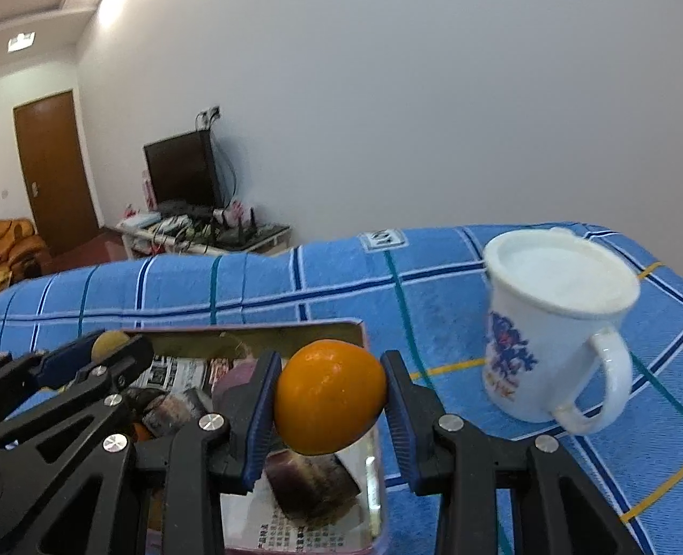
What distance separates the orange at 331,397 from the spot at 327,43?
Best guess: 135.3 centimeters.
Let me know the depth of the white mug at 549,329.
It's 13.6 centimeters away.
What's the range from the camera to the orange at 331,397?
Its depth is about 9.2 centimeters.
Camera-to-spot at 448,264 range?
Looks like 26.9 centimeters.
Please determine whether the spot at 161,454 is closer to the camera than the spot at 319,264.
yes
